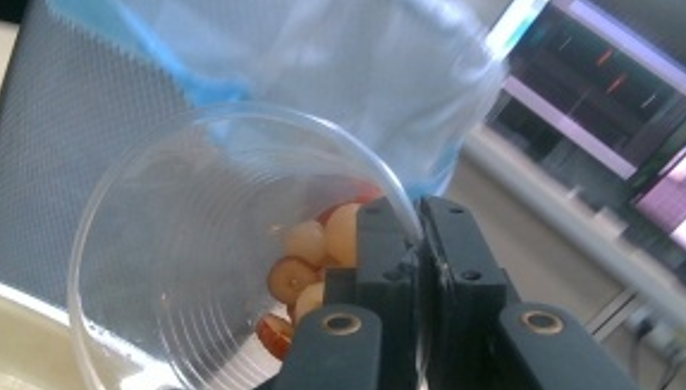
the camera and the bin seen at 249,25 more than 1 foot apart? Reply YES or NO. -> NO
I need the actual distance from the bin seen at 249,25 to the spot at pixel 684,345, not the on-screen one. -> approx 5.3 feet
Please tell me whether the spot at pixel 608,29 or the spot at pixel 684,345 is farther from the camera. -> It's the spot at pixel 608,29.
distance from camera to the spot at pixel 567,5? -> Maybe 5.9 feet.
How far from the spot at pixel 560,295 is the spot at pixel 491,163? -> 1.4 feet or so.
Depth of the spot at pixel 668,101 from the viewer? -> 5.6 feet or so.
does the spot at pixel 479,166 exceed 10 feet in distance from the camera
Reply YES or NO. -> NO
